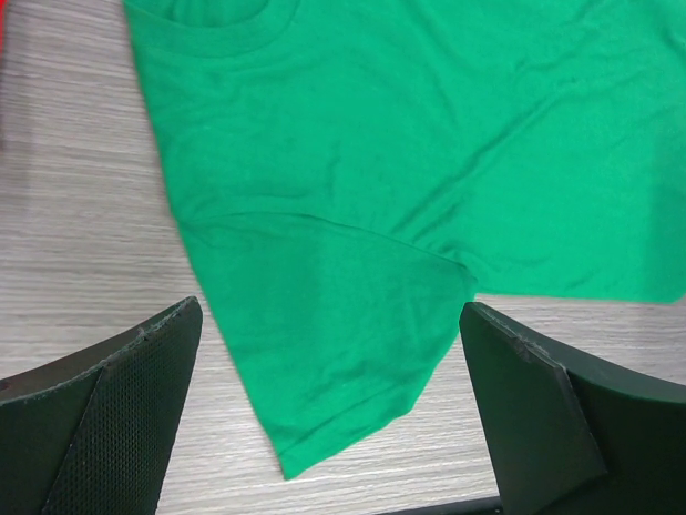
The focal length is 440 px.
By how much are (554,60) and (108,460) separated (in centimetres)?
41.5

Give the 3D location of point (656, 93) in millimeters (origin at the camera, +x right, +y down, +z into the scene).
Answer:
(297, -155, 407)

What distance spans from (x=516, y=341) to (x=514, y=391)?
13 mm

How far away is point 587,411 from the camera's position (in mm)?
77

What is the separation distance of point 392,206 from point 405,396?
134mm

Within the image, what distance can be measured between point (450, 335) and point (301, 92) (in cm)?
20.0

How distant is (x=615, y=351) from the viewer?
381 millimetres

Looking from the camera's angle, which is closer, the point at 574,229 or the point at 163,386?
the point at 163,386

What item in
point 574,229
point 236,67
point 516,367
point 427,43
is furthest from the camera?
point 574,229

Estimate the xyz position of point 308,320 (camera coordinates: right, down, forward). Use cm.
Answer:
(-2.3, 4.1, 28.6)

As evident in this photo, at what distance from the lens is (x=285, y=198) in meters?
0.283

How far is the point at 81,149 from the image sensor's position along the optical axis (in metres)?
0.247

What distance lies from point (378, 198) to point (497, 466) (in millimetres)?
212

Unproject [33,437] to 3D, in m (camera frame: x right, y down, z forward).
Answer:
(-0.048, 0.028, 0.067)

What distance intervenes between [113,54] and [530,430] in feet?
0.935

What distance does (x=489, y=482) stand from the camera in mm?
332

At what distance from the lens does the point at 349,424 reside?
0.292 m

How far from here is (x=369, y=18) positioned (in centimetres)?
30.9

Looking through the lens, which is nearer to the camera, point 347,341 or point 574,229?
point 347,341

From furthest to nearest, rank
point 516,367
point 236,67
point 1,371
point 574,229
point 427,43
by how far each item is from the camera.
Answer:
point 574,229, point 427,43, point 236,67, point 1,371, point 516,367

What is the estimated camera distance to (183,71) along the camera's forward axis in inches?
10.42

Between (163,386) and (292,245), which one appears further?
(292,245)

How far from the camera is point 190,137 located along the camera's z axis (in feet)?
0.869
